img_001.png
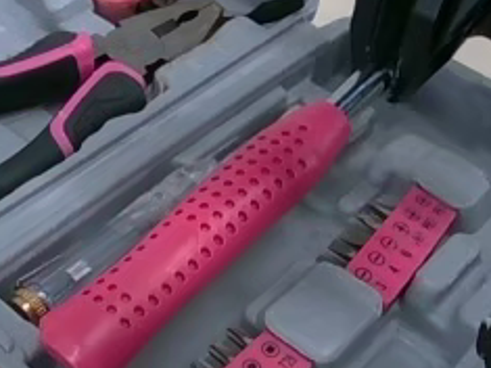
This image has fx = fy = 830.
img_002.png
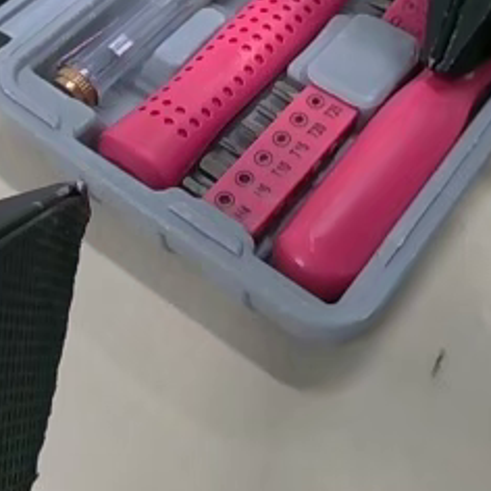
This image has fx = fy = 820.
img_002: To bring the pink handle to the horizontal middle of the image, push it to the left.
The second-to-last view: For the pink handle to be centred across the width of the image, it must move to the right.
